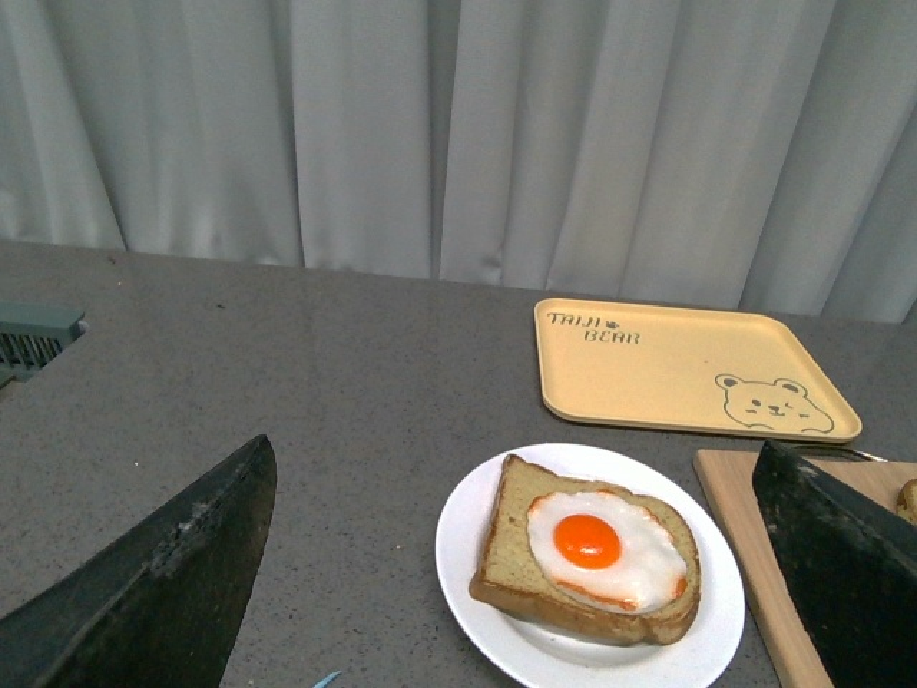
Operator: Say how far the tool tip is from the plate seen at 536,655. In inches, please. A rough figure will do. Digits only.
Robot: 11
